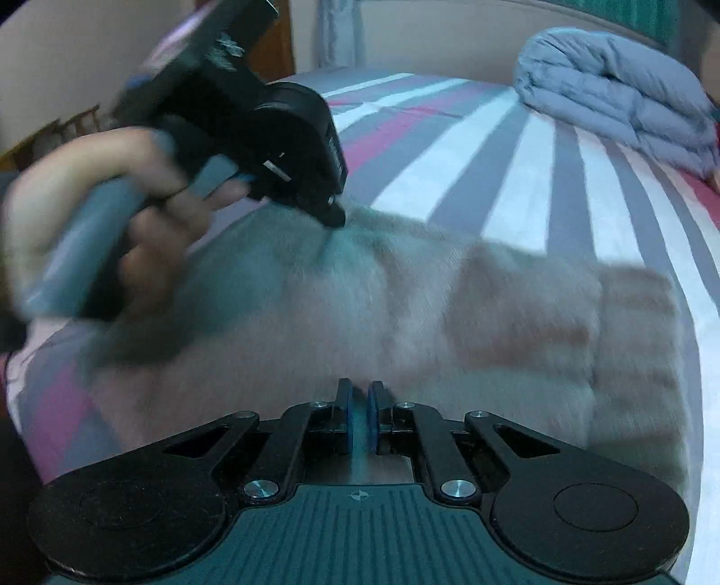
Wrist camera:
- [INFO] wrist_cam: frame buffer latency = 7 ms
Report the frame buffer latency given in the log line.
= 7 ms
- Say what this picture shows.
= A hand-held gripping device and a second gripper are at a fuzzy piece of fabric on a striped bed.
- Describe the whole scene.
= A bed with a grey, white and pink striped cover fills most of the view, with a folded light blue-grey quilt at the far right. A soft, fuzzy piece of fabric in pale pinkish and greenish tones lies in front, and a hand on the left holds a dark gripping device against its top edge. The black and grey jaws of another gripper are visible at the bottom.
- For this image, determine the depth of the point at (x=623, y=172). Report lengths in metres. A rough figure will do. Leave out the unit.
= 0.33
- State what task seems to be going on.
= Someone seems to be handling or folding a soft piece of fabric on a bed using two grippers.
